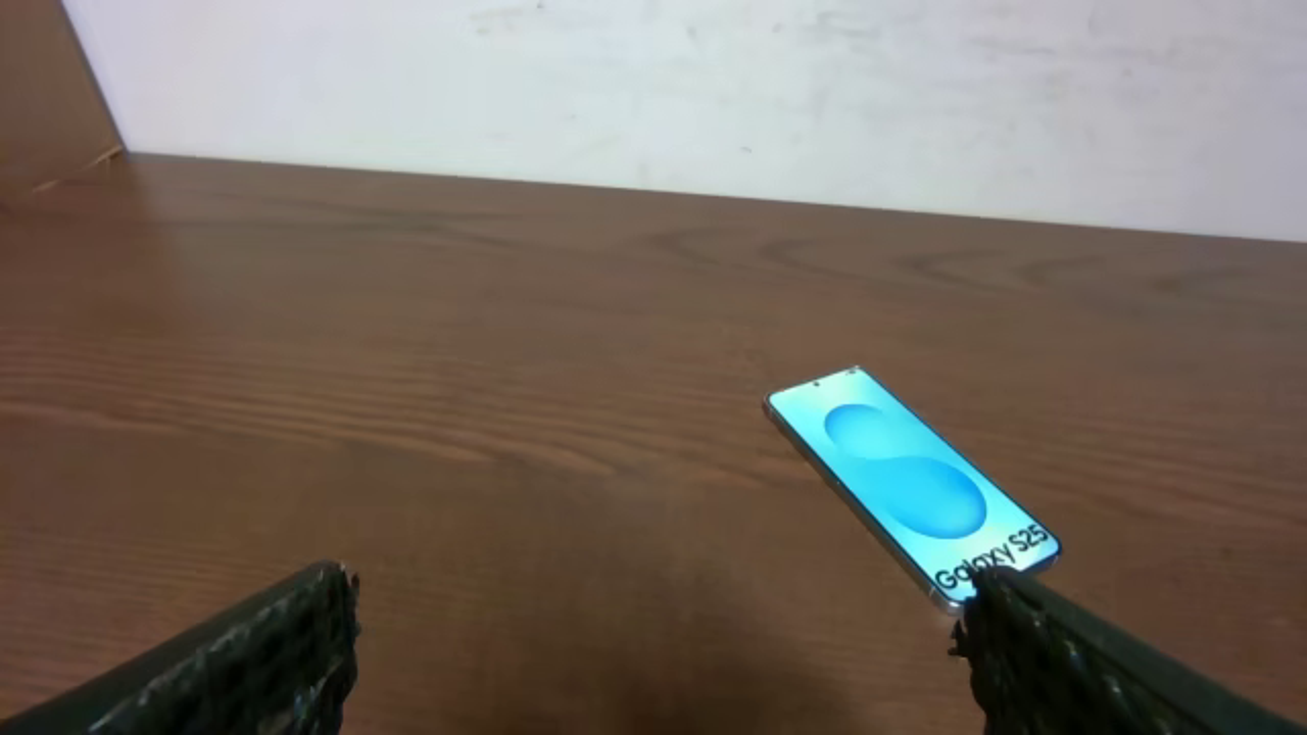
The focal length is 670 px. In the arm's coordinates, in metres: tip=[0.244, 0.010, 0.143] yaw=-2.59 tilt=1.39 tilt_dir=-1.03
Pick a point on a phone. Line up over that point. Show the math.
Phone: at (942, 517)
Spot straight below the gripper: below the picture
Error right in the picture ~ 0.139 m
Error up in the picture ~ 0.147 m
Picture right, in the arm's axes = (cos(yaw), sin(yaw)) = (cos(-2.59), sin(-2.59)) = (-0.852, -0.524)
Picture up, in the arm's axes = (-sin(yaw), cos(yaw)) = (0.524, -0.852)
Move = error right * picture right + error up * picture up = 0.139 * (-0.852, -0.524) + 0.147 * (0.524, -0.852) = (-0.041, -0.198) m
Goal = tip + move = (0.244, 0.010) + (-0.041, -0.198) = (0.203, -0.188) m
Distance to move = sqrt((-0.041)**2 + (-0.198)**2) = 0.202 m
Lined up to begin with (within 0.02 m)? 0.202 >= 0.02, so no
